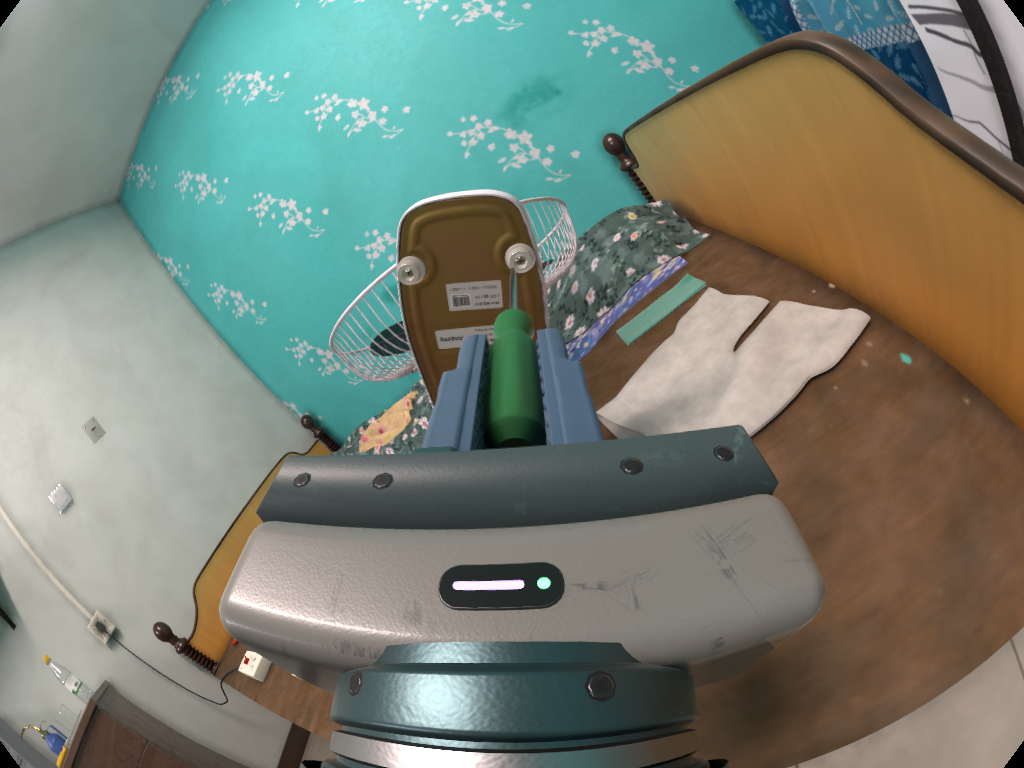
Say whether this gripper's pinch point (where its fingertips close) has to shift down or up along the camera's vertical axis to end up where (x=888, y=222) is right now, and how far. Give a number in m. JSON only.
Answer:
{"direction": "up", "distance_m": 0.114}

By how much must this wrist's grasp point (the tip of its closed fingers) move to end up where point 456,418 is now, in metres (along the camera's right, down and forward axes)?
(-0.017, 0.024, -0.054)

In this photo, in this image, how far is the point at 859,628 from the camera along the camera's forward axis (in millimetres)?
121

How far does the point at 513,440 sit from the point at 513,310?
0.266 ft

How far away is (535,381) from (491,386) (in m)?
0.016

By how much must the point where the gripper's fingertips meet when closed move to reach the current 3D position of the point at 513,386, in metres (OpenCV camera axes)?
(0.000, 0.015, -0.038)

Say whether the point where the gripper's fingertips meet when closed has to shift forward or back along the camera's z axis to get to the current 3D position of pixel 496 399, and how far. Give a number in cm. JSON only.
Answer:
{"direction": "back", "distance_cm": 3.9}

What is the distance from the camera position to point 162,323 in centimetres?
132.0

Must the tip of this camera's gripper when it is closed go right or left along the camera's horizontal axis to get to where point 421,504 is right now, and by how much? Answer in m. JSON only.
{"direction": "left", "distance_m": 0.018}

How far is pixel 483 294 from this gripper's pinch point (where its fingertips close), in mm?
158

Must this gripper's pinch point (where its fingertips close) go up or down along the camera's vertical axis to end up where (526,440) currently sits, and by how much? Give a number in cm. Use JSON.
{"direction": "down", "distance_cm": 3.1}

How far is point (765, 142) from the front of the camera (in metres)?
0.276

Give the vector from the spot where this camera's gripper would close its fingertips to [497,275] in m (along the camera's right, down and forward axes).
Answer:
(-0.013, -0.075, 0.135)

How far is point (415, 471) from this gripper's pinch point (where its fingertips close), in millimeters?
96

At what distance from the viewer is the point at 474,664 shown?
1.44 inches

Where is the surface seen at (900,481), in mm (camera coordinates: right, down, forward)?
(275, 69, 157)

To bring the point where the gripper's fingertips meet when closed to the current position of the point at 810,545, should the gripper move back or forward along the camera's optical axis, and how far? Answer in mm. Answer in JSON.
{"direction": "forward", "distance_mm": 26}

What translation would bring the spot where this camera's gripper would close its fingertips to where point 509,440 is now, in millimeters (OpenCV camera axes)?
(-2, 31, -49)

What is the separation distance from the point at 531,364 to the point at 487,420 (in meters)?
0.032

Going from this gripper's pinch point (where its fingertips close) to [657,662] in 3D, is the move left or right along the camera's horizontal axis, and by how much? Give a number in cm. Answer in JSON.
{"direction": "right", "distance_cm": 2.0}
